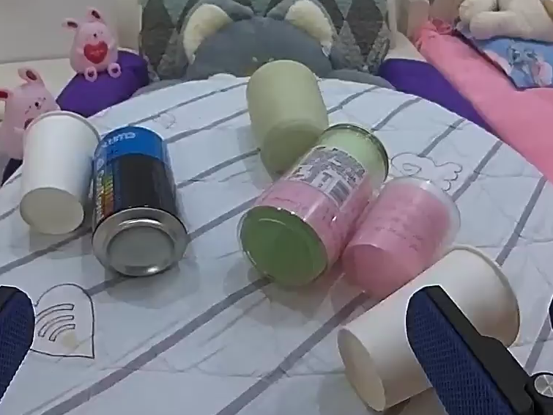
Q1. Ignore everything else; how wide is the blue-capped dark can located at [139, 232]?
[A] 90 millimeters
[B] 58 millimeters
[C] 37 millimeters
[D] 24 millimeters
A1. [B]

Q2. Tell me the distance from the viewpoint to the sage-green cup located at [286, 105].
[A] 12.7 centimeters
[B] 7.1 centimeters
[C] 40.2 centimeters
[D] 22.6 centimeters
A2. [C]

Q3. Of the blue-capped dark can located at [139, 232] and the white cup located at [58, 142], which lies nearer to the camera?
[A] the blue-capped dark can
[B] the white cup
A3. [A]

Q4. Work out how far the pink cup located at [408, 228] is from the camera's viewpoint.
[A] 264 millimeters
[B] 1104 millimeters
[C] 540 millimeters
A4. [A]

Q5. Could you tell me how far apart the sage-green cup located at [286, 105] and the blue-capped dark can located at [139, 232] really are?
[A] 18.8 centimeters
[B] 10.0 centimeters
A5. [A]

